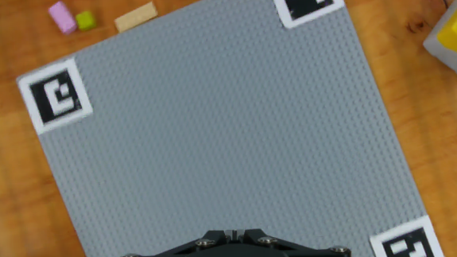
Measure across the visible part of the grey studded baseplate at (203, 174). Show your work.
Actual size ≈ 38.5 cm
Opposite edges: (74, 225), (383, 104)
Size in pixels = √((383 − 74)² + (225 − 104)²) = 332 px
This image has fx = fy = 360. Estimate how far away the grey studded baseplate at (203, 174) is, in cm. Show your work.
Depth = focal length × actual size ÷ size in pixels = 360 × 38.5 ÷ 332 = 41.7 cm
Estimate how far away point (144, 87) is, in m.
0.417
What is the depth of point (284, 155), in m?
0.413
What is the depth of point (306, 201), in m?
0.414
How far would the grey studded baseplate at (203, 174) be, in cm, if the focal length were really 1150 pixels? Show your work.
Depth = focal length × actual size ÷ size in pixels = 1150 × 38.5 ÷ 332 = 133.4 cm
